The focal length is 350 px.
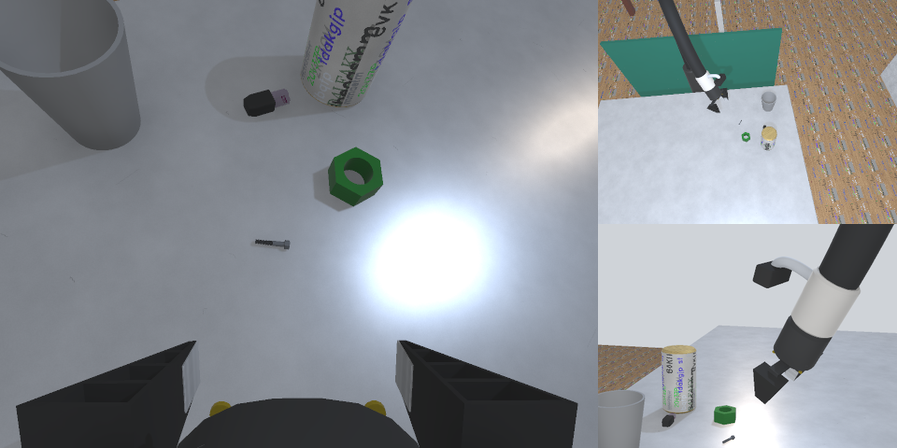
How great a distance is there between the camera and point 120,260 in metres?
0.244

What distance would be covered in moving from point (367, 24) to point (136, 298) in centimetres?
24.2

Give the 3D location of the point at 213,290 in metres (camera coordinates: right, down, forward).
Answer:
(-0.060, 0.047, 0.248)

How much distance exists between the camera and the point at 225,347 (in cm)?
23.6

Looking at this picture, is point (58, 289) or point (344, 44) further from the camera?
point (344, 44)

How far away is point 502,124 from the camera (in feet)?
1.150

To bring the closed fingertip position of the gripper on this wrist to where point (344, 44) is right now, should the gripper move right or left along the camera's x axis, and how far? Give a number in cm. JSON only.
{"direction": "right", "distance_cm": 3.4}

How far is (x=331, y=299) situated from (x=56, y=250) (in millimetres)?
194

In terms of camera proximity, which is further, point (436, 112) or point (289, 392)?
point (436, 112)

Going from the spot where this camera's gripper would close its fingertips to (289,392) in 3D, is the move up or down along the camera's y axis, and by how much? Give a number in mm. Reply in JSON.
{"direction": "down", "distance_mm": 57}

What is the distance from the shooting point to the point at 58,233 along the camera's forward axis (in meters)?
0.244

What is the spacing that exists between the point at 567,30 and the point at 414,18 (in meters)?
0.200

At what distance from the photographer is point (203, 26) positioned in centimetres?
33.2

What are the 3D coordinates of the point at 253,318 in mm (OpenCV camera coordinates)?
(-32, 65, 246)

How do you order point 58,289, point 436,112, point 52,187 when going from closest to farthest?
point 58,289, point 52,187, point 436,112

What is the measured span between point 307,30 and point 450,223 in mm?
234

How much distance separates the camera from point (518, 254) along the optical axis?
30.0 cm

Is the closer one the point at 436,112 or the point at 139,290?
the point at 139,290

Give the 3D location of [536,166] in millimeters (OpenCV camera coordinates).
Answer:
(227, -55, 338)

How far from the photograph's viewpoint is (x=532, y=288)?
0.290m

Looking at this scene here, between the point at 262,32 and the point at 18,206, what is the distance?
10.05 inches

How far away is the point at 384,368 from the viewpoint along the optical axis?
248 mm

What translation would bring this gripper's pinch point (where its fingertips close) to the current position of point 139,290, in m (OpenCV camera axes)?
(-0.108, -0.009, 0.099)

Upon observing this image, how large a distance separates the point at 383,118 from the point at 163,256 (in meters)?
0.227

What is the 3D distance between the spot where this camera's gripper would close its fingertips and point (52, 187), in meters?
0.226

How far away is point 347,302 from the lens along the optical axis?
260 mm

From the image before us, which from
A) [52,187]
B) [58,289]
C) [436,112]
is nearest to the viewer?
[58,289]
